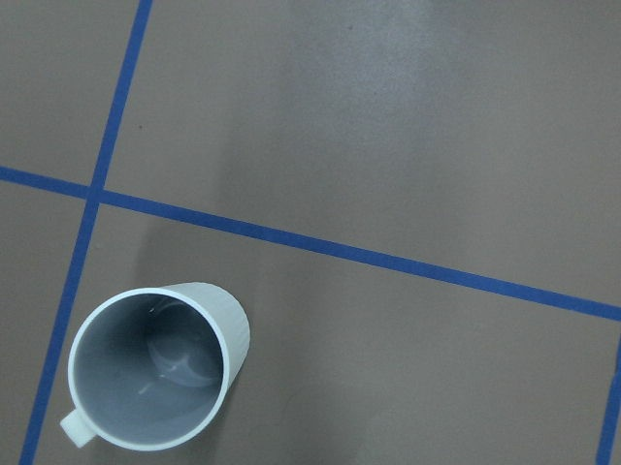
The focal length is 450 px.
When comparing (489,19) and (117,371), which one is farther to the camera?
(489,19)

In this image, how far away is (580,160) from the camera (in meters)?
0.33

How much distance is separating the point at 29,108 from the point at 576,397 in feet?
1.50

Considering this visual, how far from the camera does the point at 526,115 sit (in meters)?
0.33

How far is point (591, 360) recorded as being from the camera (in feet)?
1.05

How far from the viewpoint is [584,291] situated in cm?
32.4

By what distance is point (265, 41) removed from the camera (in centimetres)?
33.6

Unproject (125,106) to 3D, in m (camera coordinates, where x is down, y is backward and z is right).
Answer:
(-0.094, -0.336, -0.139)

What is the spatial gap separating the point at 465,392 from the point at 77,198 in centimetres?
31.8

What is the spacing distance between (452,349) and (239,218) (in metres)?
0.18

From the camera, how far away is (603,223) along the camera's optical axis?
1.070 feet

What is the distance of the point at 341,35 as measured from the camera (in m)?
0.34

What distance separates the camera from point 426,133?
331 millimetres

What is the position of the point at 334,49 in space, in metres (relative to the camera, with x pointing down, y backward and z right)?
(-0.136, -0.335, 0.017)

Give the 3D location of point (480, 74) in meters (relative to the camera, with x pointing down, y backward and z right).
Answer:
(-0.117, -0.333, 0.125)

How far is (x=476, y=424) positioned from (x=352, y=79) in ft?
0.88

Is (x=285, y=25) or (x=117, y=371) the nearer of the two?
(x=117, y=371)

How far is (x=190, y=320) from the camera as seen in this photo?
12.74 inches

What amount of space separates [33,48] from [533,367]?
44.0 cm
